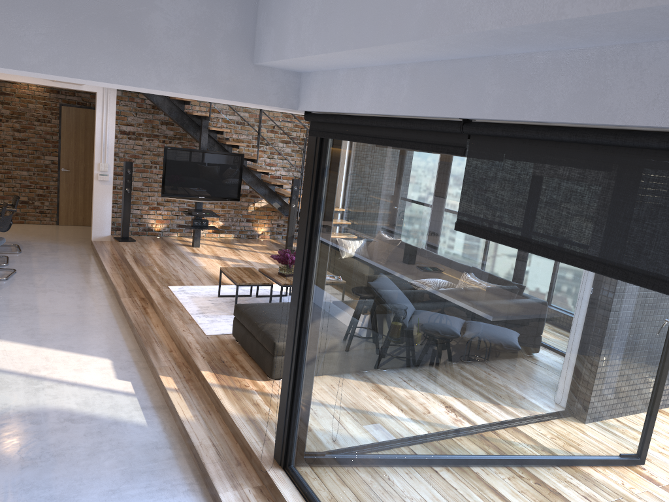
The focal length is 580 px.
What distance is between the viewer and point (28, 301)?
6325 mm

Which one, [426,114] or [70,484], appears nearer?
[426,114]

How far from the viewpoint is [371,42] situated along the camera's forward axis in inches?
72.8

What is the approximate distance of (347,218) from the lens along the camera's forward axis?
2.83m

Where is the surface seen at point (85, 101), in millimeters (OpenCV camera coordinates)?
(-4351, -2769, 10139)

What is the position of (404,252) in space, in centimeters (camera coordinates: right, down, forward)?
(29, -3, 241)

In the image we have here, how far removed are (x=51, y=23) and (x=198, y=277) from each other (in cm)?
515

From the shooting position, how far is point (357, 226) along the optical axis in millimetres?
2751

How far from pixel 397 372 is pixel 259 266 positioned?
19.8 ft

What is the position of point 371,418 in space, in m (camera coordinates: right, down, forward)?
(0.17, 0.72, 2.63)

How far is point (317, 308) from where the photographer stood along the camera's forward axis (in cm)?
311

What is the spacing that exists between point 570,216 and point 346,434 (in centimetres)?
169

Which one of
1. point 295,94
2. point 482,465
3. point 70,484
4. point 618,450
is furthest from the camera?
point 70,484

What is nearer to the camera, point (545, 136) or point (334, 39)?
point (545, 136)

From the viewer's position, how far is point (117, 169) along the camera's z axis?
8990 mm

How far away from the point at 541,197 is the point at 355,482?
1.72 meters

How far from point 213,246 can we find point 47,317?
11.8ft

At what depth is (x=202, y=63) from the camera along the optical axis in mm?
2680

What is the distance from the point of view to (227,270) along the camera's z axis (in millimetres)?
6445

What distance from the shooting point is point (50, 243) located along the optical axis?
901 cm

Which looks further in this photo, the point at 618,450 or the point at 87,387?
the point at 87,387

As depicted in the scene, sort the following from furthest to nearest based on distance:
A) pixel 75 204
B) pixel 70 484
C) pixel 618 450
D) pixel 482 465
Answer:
pixel 75 204
pixel 70 484
pixel 482 465
pixel 618 450

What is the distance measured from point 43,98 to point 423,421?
9807 mm
